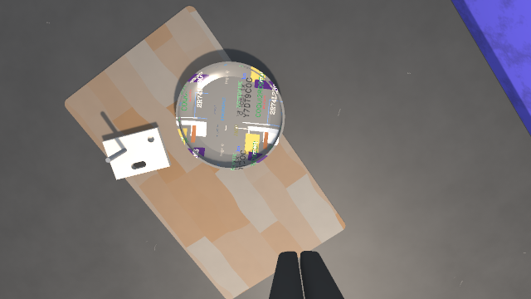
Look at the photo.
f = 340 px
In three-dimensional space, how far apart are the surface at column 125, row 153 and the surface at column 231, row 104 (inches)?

6.2 inches

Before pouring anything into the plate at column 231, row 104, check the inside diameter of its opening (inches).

5.3 inches

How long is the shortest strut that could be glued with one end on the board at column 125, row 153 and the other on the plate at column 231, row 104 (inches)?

1.1 inches

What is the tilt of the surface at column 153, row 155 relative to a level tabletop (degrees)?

0 deg

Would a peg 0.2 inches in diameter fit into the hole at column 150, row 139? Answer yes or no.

Yes

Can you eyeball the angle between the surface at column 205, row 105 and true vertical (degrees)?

90 deg

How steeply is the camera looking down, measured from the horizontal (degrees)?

76 deg

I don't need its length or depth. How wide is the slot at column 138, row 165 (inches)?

0.3 inches

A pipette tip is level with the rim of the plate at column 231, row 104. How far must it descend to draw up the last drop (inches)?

0.5 inches

